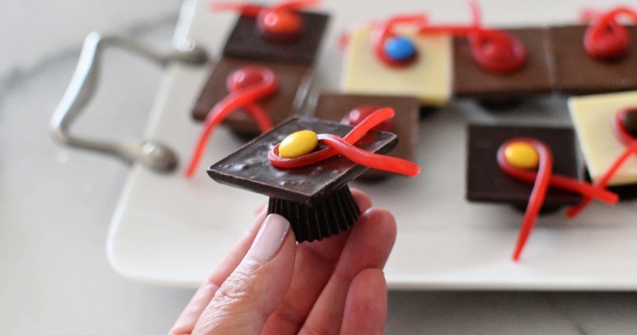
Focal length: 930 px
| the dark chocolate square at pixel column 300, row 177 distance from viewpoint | 0.28 metres |
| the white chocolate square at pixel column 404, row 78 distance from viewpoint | 0.42 metres |
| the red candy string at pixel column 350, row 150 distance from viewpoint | 0.28 metres |
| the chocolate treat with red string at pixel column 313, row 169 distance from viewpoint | 0.28 metres |
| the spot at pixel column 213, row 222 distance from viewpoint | 0.39 metres |
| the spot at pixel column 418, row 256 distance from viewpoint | 0.36 metres |
